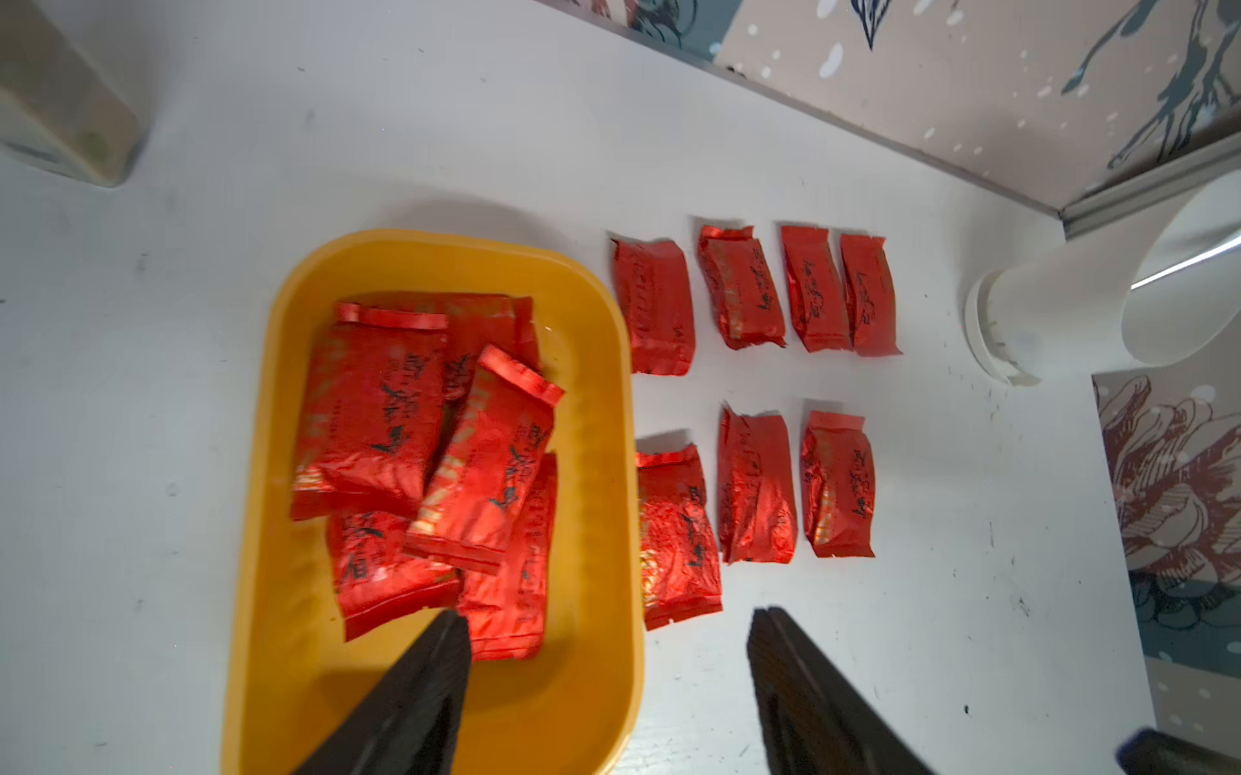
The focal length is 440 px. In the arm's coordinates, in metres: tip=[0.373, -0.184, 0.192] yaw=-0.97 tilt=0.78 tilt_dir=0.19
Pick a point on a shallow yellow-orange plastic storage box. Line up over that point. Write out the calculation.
Shallow yellow-orange plastic storage box: pixel (549, 717)
Spot straight below the gripper: (506, 544)
Error right in the image ≈ 0.027 m
Error up in the image ≈ -0.081 m
Image right, in the arm's axes = (cos(yaw), sin(yaw)) = (cos(-0.97), sin(-0.97)) = (0.565, -0.825)
Image up, in the arm's axes = (-sin(yaw), cos(yaw)) = (0.825, 0.565)
Move = error right · image right + error up · image up = 0.027 · (0.565, -0.825) + (-0.081) · (0.825, 0.565) = (-0.052, -0.068) m
Target = tip + move = (0.373, -0.184) + (-0.052, -0.068) = (0.321, -0.252) m
Length of the move = √((-0.052)² + (-0.068)²) = 0.086 m
Lined up to begin with (within 0.02 m)? 0.086 ≥ 0.02, so no
